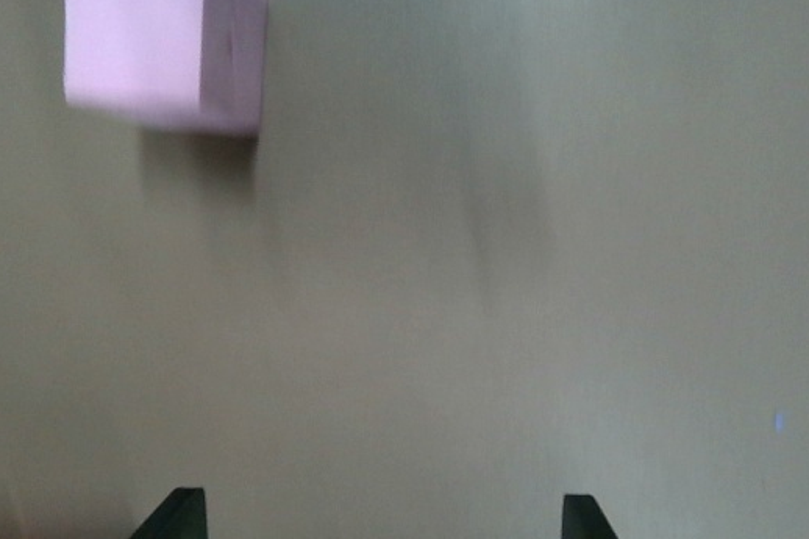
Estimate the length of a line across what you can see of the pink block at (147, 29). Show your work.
Real size ~ 8.2 cm
Edge pixels: (66, 27), (264, 34)
Apparent size = sqrt((264 - 66)**2 + (34 - 27)**2) = 198 px
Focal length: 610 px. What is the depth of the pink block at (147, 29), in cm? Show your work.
Depth = focal length * real size / apparent size = 610 * 8.2 / 198 = 25.3 cm
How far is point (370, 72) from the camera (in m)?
0.285
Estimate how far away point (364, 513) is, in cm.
30.1
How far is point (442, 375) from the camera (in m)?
0.291
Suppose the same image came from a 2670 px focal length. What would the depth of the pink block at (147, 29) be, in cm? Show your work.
Depth = focal length * real size / apparent size = 2670 * 8.2 / 198 = 110.6 cm
